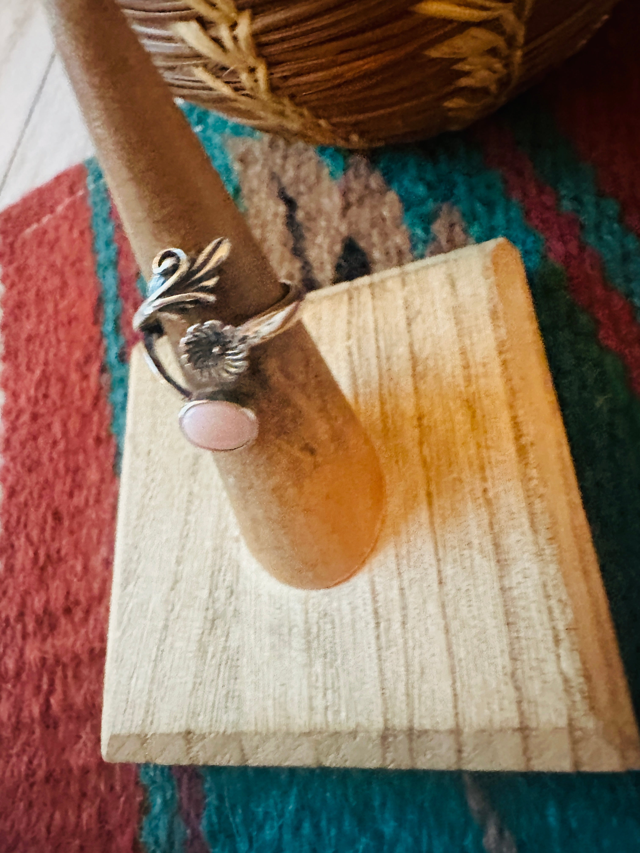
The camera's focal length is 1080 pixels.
Comparing how far point <216, 528> and the silver ring near <206, 335> are from the camera, the farther is point <216, 528>.
The distance between the camera and point <596, 717> comes out to 17cm.
The flower motif on ring near <215, 351> has a depth from the camera of 15cm.
From the viewpoint of this photo, the pink oval stone is 16cm away.
Point <509, 38> has a depth from the camera of 19cm.
The distance between the camera and point <550, 623> comes out to 17cm.
